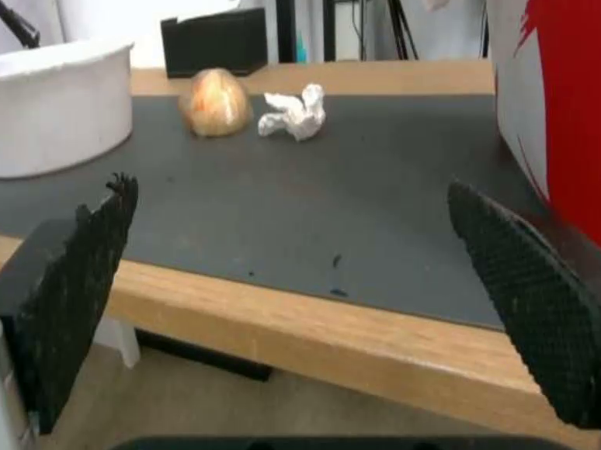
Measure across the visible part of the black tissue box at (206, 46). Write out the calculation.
True span ≈ 23.6 cm
Edge pixels: (164, 51), (265, 40)
Apparent span = sqrt((265 - 164)^2 + (51 - 40)^2) = 102 px
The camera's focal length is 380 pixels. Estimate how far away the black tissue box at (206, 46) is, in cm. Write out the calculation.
Depth = focal length * true span / apparent span = 380 * 23.6 / 102 = 87.9 cm
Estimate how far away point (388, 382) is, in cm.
20.4
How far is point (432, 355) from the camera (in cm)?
19.8
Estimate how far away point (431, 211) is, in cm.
30.2
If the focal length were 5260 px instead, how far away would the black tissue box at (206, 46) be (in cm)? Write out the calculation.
Depth = focal length * true span / apparent span = 5260 * 23.6 / 102 = 1217.0 cm
